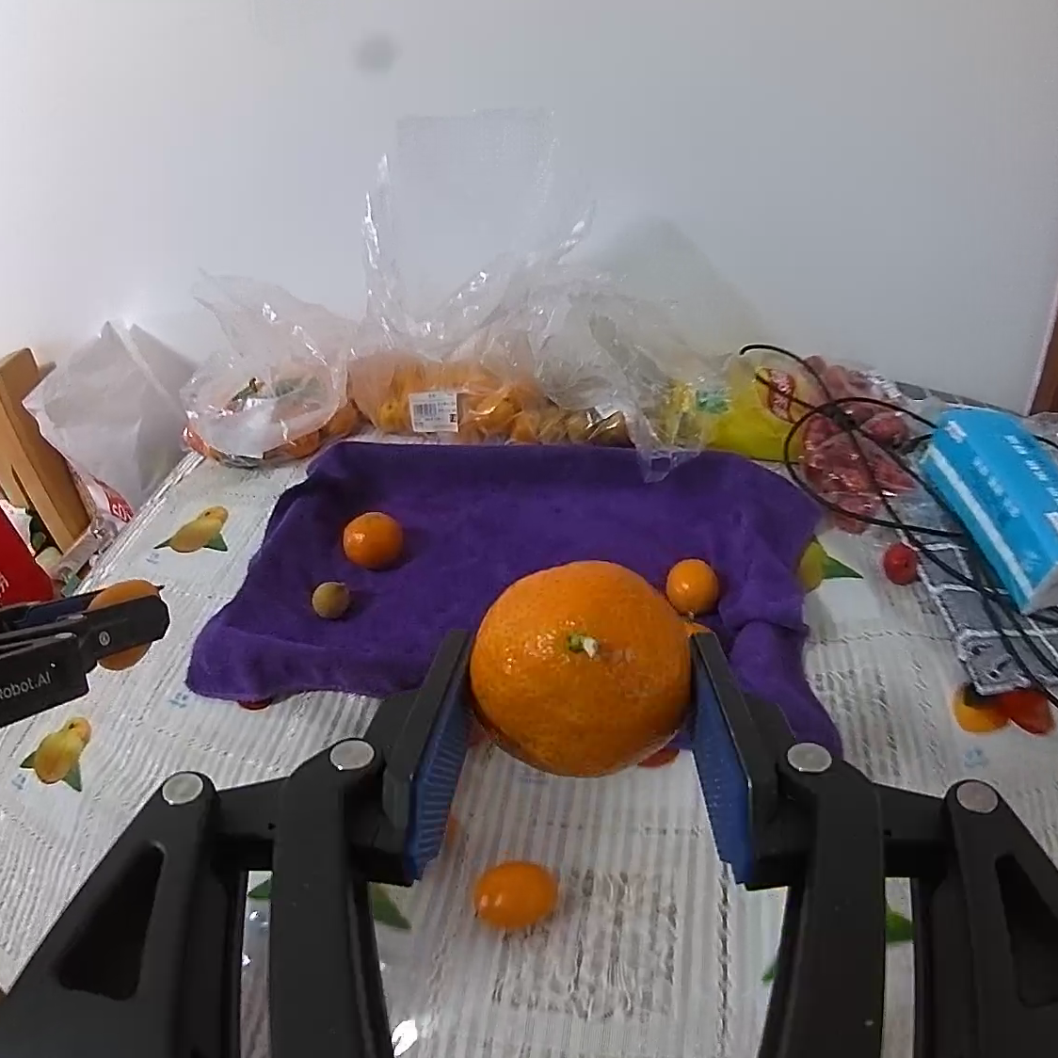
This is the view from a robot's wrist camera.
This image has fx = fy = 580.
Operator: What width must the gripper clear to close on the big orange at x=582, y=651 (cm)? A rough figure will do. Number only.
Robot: 4
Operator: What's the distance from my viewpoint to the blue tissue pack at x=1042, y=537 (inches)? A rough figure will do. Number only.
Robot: 11
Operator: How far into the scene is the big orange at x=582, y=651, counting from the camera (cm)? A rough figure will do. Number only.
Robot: 10
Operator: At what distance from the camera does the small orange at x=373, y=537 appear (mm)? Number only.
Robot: 378
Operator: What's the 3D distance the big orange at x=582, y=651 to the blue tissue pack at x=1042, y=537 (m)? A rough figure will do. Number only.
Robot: 0.35
